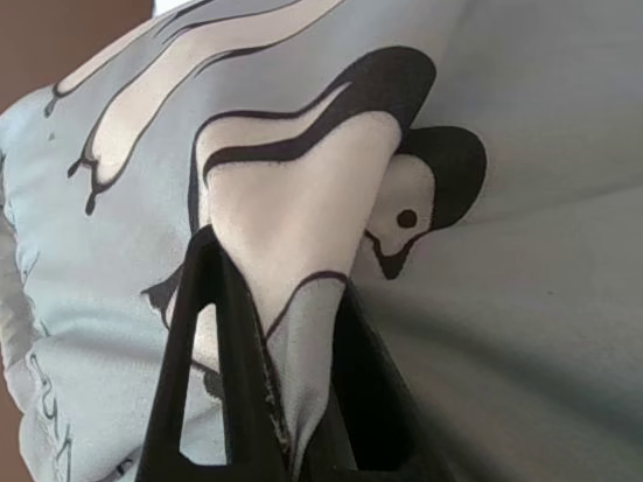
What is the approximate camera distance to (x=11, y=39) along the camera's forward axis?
70.46 inches

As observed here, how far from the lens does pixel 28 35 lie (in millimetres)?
1831

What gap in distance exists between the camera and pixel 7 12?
1803mm

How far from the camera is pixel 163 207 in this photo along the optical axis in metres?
0.162

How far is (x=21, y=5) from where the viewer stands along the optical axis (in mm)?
1846

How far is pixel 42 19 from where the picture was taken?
1878 mm
